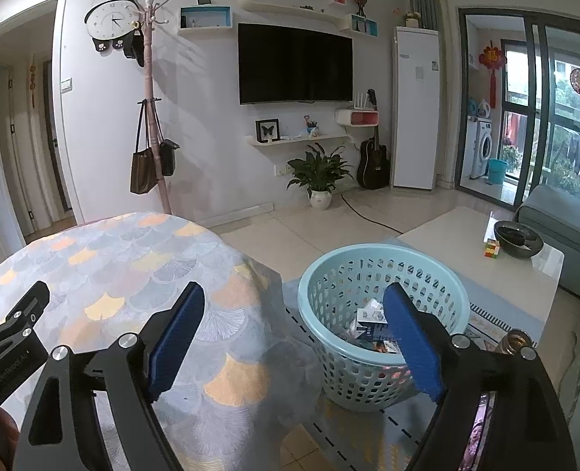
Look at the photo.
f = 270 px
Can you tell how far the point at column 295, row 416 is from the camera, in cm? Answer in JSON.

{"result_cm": 21.6}

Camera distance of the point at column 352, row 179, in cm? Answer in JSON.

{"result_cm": 254.0}

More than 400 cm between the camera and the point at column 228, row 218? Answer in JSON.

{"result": false}

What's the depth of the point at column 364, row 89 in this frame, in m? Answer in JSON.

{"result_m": 2.191}

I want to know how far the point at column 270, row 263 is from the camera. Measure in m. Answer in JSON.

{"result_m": 1.569}

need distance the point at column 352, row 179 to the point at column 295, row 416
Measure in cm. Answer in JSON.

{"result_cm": 251.2}

